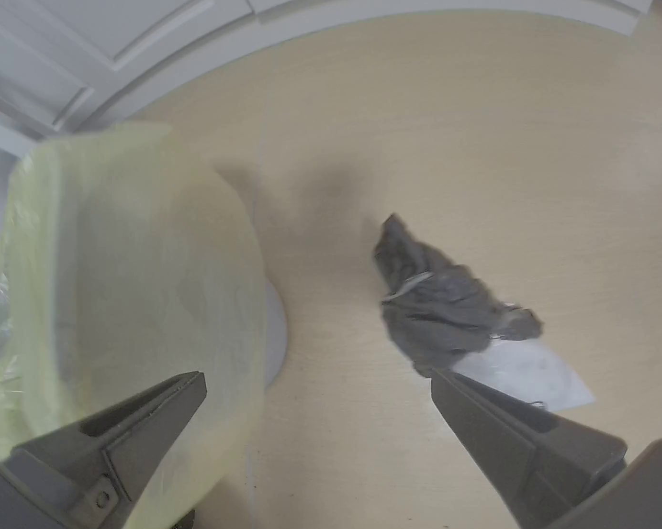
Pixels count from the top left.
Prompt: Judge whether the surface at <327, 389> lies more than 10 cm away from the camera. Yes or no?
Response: Yes.

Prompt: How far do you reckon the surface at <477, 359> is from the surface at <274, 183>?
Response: About 30 cm.

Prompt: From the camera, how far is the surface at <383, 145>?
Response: About 29 cm.

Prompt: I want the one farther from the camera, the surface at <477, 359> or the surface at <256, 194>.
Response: The surface at <256, 194>.

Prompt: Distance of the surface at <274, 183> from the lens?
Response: About 32 cm.

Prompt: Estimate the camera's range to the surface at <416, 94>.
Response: About 28 cm.

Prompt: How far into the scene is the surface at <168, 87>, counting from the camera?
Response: About 44 cm.

